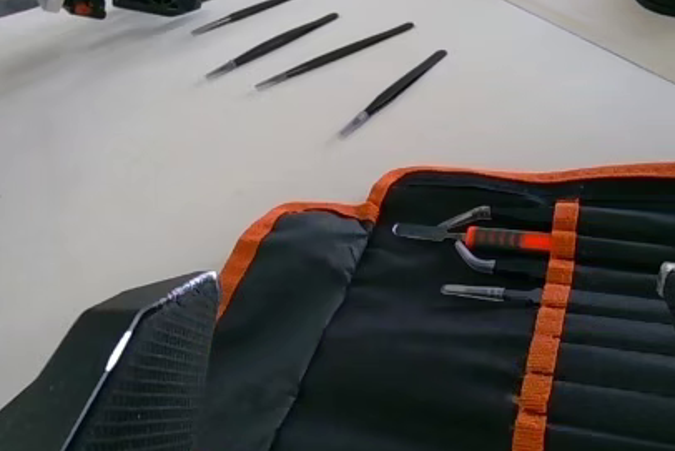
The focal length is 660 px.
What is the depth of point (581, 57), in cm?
40.8
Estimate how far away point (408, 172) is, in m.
0.338
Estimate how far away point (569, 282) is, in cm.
26.4
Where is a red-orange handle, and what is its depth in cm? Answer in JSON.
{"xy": [476, 238], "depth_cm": 29.1}
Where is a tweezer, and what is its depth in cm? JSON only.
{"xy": [291, 35], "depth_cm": 49.7}
